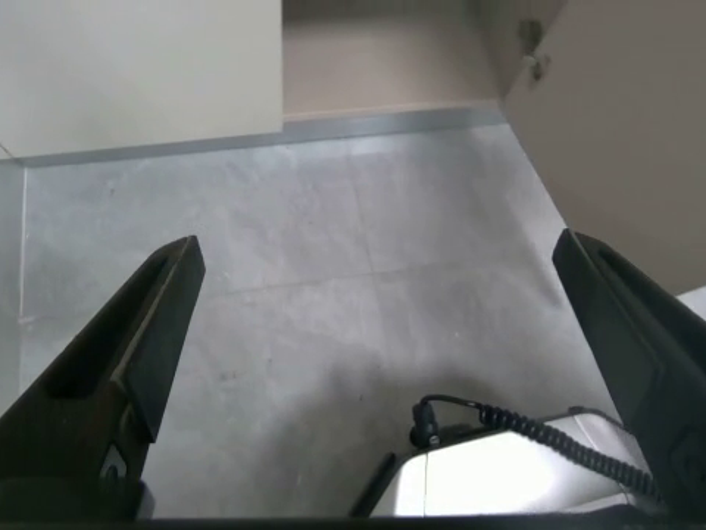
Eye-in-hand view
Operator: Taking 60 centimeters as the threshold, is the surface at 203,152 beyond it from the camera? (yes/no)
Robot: yes
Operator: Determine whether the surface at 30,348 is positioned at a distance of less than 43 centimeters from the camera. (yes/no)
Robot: no
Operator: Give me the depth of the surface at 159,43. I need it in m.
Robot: The surface at 159,43 sits about 0.555 meters away.
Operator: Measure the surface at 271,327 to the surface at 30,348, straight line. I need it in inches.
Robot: That's roughly 14.0 inches.
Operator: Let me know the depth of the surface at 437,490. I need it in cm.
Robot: About 49.0 centimeters.
